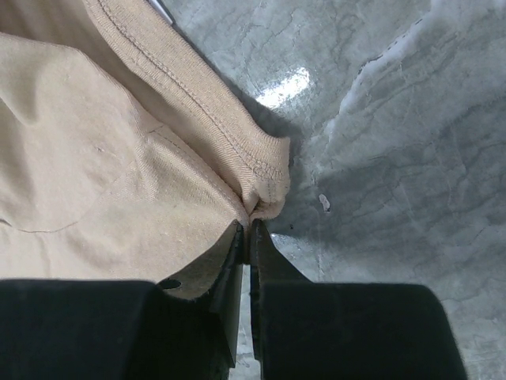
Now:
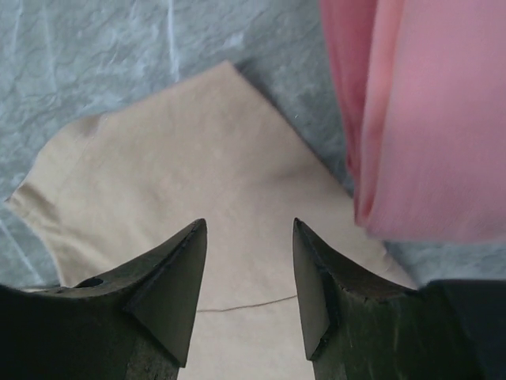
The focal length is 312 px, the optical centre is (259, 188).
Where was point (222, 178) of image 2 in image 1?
out of view
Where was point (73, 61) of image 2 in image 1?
out of view
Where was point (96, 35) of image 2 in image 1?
out of view
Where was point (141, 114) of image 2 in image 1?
out of view
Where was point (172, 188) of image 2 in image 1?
out of view
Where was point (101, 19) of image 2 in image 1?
out of view
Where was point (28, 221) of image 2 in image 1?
out of view
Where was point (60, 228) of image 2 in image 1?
out of view
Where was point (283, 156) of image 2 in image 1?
out of view
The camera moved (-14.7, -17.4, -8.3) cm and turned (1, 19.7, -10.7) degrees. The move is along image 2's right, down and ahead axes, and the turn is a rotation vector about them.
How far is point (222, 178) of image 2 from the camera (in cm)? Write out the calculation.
Same point in image 1: out of view, so can't triangulate
Depth ~ 18.3 cm
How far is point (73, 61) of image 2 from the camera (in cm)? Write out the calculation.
Same point in image 1: out of view, so can't triangulate
Depth ~ 17.7 cm
